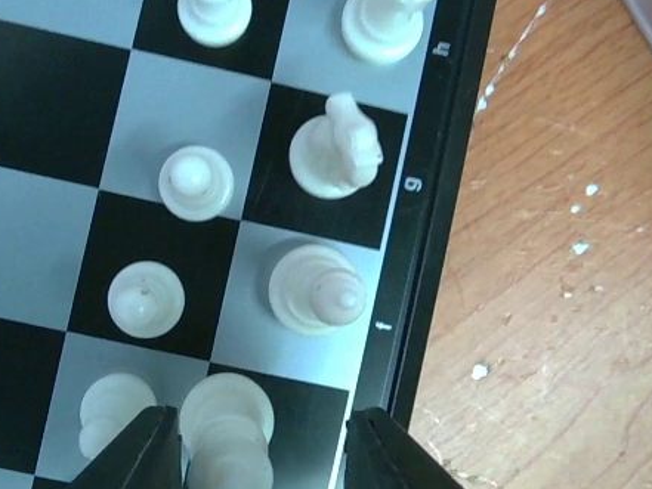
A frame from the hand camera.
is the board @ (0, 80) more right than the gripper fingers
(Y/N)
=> N
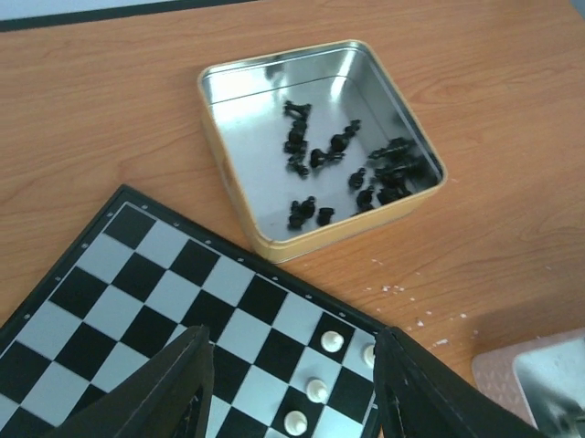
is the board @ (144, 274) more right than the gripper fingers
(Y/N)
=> N
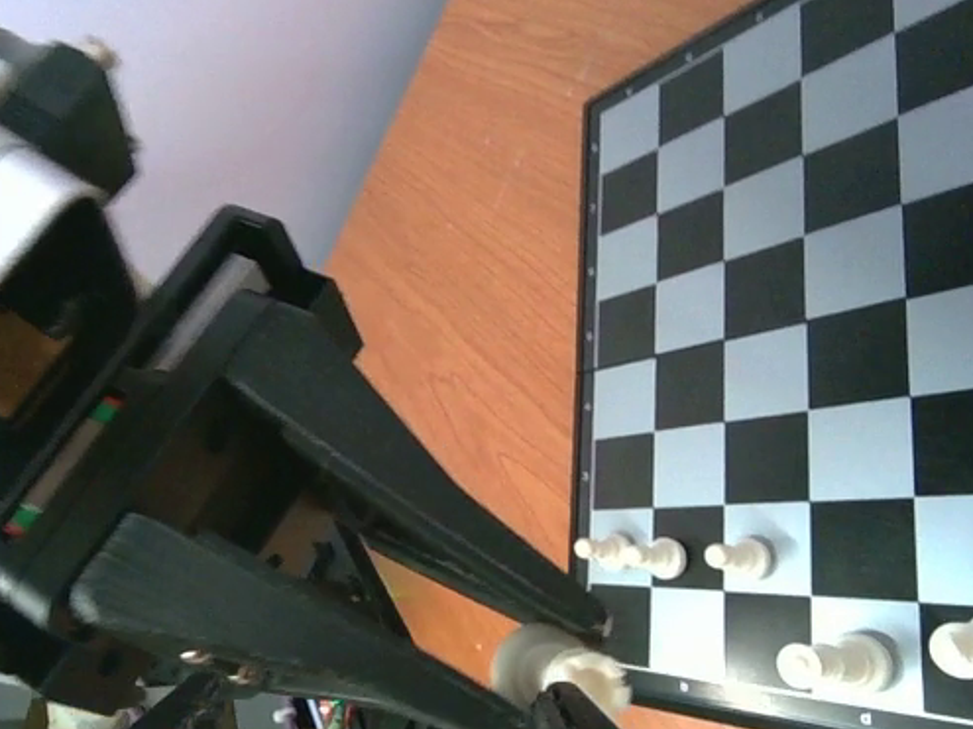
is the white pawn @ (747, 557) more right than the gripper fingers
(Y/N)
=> Y
